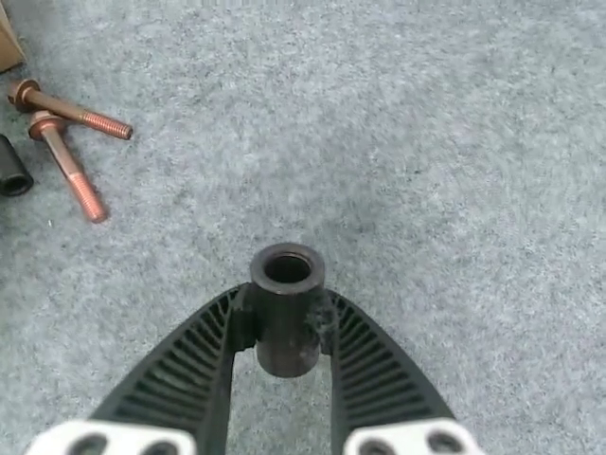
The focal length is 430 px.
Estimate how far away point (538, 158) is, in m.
0.284
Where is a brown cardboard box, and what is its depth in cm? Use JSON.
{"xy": [11, 52], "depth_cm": 26.7}
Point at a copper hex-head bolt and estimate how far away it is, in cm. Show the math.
Pixel: (26, 95)
Edge pixels: (9, 90), (119, 120)
Span in pixels = √((119 - 9)² + (120 - 90)²) = 114 px
Actual span ≈ 6.6 cm
Distance from the camera = focal length · actual span / span in pixels = 430 · 6.6 / 114 = 24.9 cm
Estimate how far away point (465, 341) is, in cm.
23.8
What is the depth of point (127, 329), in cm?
22.6
